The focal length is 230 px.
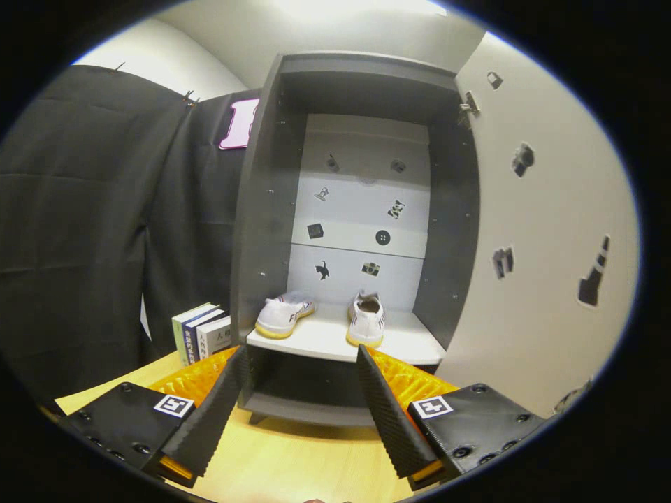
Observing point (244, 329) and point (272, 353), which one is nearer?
point (244, 329)

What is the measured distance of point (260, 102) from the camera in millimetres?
273

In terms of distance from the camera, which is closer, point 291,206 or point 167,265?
point 291,206

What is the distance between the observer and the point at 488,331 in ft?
0.71

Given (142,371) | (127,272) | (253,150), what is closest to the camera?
(253,150)

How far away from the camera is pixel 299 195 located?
1.891 ft

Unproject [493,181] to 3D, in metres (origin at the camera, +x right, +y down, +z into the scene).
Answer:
(0.222, -0.111, 0.248)

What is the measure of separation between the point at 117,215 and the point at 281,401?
0.94 meters

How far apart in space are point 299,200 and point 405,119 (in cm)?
41.3

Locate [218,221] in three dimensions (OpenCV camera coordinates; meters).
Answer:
(-0.404, -0.126, 0.718)

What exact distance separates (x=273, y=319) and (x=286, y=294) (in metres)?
0.16

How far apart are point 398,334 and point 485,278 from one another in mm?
207

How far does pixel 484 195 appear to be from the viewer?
0.28 meters

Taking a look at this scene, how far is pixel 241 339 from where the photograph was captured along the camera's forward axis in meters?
0.30

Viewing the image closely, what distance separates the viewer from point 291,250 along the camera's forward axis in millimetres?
584

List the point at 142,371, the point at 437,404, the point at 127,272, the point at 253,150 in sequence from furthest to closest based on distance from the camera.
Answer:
1. the point at 127,272
2. the point at 142,371
3. the point at 253,150
4. the point at 437,404

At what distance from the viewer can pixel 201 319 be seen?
45.1 centimetres

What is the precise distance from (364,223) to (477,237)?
1.025 ft

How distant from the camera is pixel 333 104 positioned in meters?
0.48

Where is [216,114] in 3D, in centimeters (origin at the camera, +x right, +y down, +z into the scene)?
(-49.9, -71.5, 73.7)

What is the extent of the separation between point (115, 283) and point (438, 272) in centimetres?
107.7

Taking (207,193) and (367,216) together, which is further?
(207,193)

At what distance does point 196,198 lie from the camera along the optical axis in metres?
0.72
